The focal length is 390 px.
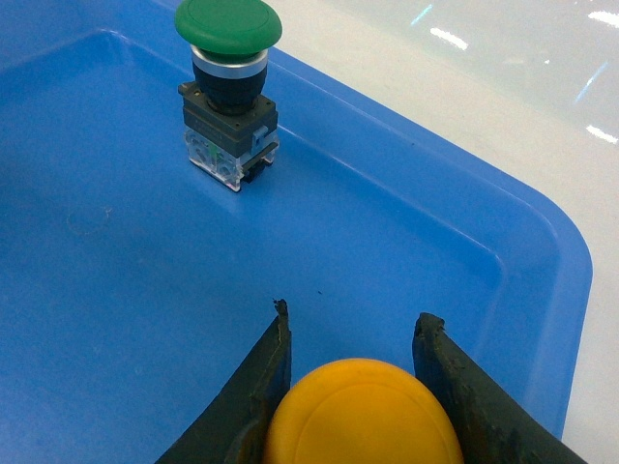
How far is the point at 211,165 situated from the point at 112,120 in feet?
0.218

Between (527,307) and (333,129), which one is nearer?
(527,307)

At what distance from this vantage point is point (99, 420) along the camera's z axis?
12.6 cm

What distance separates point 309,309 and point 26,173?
143 millimetres

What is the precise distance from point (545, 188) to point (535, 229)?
7.6cm

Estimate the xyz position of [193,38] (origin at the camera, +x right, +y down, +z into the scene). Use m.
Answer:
(-0.042, -0.070, 0.131)

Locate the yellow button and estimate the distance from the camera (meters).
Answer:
[363, 417], 0.069 meters

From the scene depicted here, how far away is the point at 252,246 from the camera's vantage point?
6.84 inches

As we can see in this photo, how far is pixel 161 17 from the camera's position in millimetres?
222

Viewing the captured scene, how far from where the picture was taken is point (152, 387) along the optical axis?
0.134 m

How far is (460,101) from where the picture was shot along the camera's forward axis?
27.7 cm

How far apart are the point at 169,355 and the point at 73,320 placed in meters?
0.038

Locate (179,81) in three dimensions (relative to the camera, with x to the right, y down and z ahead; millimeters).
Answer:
(-81, -94, 227)

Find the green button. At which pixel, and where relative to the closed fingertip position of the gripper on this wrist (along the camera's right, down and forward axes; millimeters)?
[227,68], offset (-41, -85, 37)

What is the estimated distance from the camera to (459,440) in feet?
0.240

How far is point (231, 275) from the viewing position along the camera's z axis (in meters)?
0.164

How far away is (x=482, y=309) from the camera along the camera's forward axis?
176mm

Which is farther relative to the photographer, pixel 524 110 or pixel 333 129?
pixel 524 110

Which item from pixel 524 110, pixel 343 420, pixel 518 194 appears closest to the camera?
pixel 343 420
